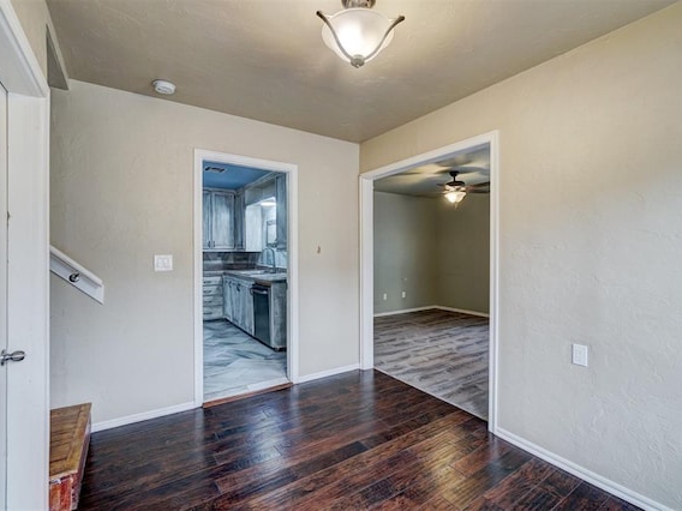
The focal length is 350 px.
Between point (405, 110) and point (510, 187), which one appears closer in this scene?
point (510, 187)

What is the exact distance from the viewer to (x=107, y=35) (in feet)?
6.11

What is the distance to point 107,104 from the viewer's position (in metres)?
2.46

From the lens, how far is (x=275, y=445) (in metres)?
2.28

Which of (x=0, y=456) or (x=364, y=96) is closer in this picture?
(x=0, y=456)

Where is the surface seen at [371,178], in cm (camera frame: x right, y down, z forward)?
(32, -81, 362)

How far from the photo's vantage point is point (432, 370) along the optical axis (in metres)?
3.71

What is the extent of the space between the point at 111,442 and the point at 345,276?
2.32m

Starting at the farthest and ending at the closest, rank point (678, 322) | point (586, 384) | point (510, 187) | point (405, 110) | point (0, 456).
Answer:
point (405, 110) → point (510, 187) → point (586, 384) → point (678, 322) → point (0, 456)

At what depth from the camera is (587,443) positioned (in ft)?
6.47

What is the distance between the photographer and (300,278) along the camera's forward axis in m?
3.35

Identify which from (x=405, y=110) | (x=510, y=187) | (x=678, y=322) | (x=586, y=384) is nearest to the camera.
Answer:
(x=678, y=322)

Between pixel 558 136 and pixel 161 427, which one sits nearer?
pixel 558 136

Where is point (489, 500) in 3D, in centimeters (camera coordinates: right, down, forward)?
(77, 128, 180)

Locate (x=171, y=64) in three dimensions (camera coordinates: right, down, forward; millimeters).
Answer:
(-1053, -1188, 2137)

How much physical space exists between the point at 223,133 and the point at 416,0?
1.89 metres

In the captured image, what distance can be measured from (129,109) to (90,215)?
82 centimetres

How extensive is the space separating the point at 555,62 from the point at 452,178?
11.5 feet

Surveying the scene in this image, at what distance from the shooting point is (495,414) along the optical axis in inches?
96.0

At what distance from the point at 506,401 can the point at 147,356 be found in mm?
2634

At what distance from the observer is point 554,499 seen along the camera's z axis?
181 centimetres

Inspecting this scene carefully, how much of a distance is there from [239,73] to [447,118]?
62.6 inches

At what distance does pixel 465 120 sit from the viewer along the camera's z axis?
103 inches
